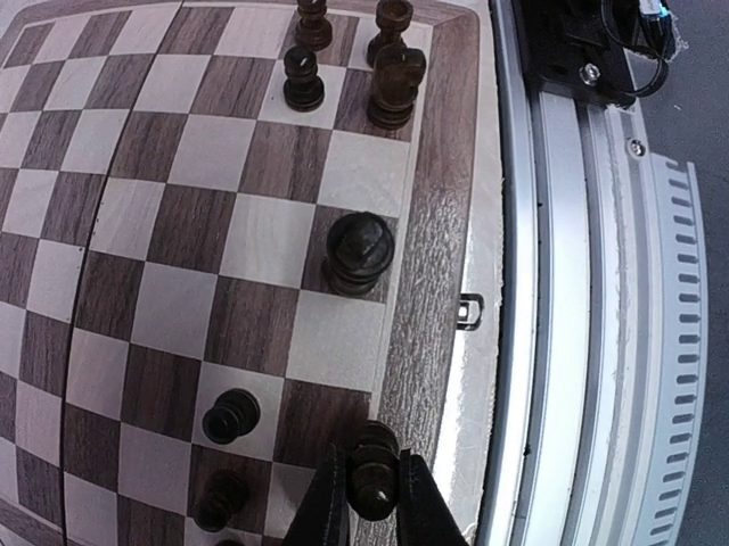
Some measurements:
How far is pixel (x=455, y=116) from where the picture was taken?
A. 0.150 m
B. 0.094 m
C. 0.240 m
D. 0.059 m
A
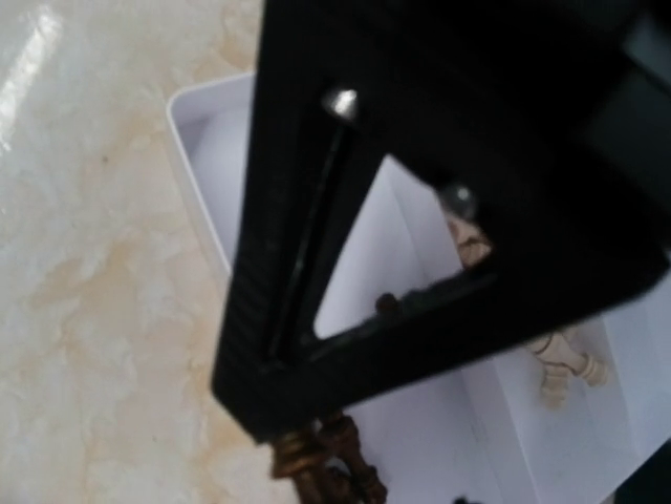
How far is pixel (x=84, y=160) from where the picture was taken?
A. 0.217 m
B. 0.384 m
A
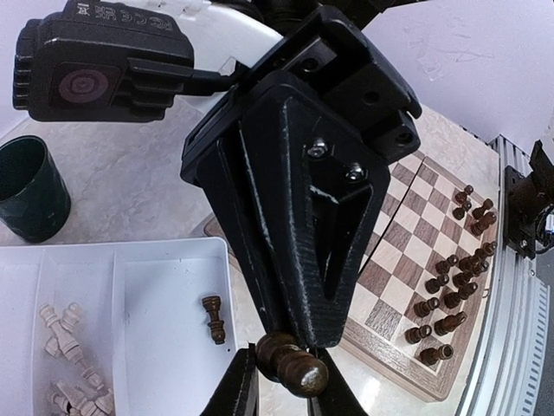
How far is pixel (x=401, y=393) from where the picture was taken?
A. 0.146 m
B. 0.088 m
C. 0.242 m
C
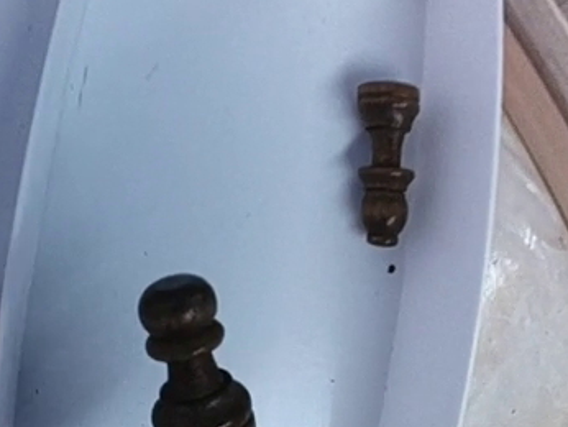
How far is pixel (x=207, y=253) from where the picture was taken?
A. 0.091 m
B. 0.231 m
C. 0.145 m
C
